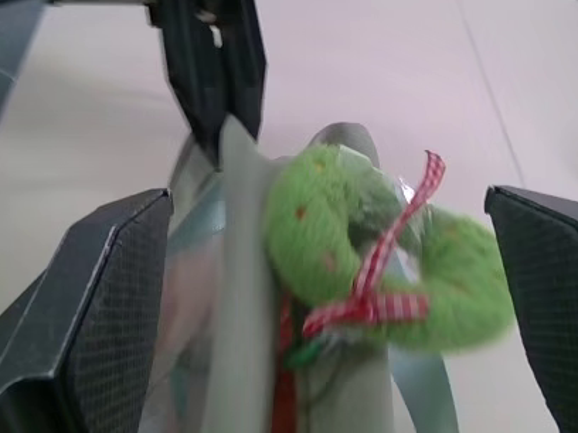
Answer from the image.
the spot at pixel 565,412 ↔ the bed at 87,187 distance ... Not in view.
